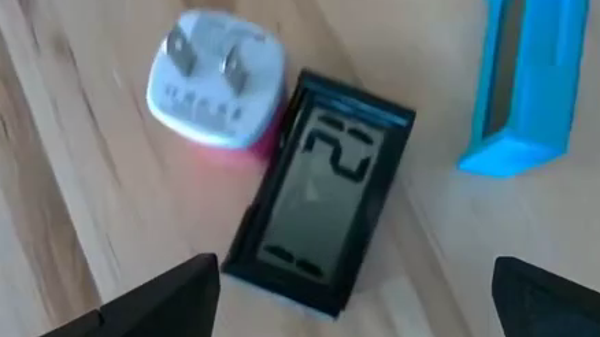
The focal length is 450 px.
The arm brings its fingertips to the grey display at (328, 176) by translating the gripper 0.8 cm left, 2.0 cm up and 2.5 cm forward.
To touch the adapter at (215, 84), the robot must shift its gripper 3.5 cm left, 4.7 cm up and 1.1 cm forward.
